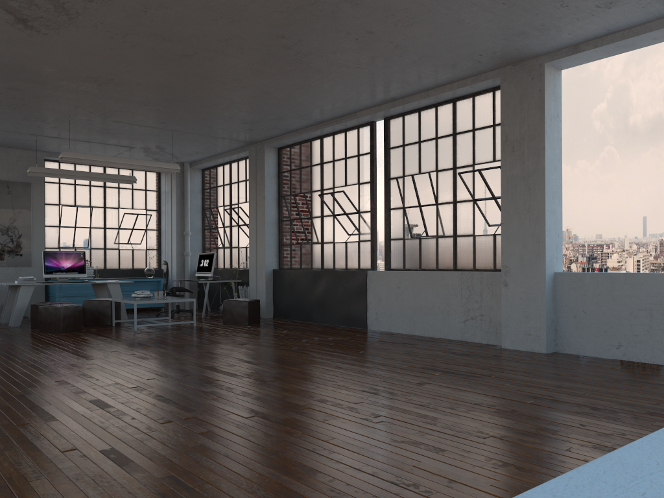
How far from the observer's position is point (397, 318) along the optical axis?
8.23 m

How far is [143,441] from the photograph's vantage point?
3.21 m

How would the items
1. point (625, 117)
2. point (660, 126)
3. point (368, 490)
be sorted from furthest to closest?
point (625, 117), point (660, 126), point (368, 490)

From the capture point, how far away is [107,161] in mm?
8945

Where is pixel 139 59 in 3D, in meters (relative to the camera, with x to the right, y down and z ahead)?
(-2.14, -2.27, 6.36)

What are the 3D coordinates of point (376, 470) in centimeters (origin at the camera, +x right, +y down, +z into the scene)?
(21, 98, 274)

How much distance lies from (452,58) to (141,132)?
5.76m

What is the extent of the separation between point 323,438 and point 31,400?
238cm

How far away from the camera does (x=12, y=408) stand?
3969 mm

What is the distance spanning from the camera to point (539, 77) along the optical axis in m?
6.32

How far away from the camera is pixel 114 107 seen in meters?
8.30

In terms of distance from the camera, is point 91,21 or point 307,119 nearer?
point 91,21

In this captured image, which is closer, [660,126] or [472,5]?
[472,5]

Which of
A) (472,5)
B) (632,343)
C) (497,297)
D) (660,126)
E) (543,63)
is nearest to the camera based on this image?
(472,5)

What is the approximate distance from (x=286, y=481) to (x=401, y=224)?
20.0 feet

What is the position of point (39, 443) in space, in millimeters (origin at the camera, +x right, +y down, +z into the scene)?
(-1621, 992, 3190)

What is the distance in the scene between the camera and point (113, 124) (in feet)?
30.3

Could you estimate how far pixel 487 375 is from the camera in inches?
199

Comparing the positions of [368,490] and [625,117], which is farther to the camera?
[625,117]

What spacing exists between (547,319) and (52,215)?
9.97 meters

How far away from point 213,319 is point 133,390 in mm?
5973

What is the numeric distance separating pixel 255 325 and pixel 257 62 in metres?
4.41

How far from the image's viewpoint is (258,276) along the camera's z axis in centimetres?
1073
